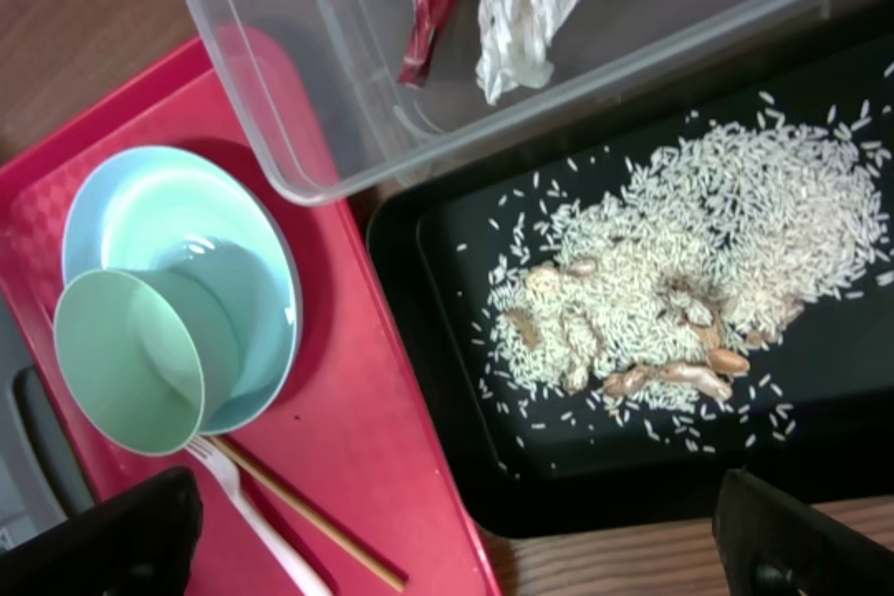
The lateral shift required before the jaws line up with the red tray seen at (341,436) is 7 centimetres to the left.
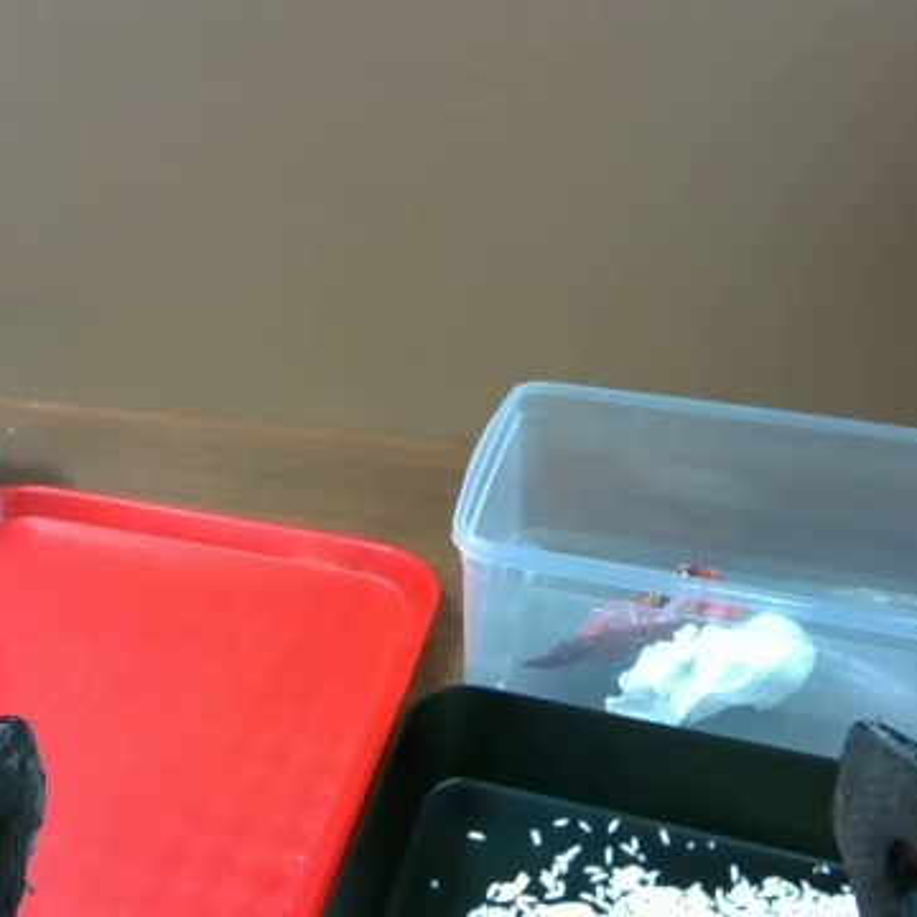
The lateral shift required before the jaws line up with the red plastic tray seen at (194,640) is 12 centimetres to the left.
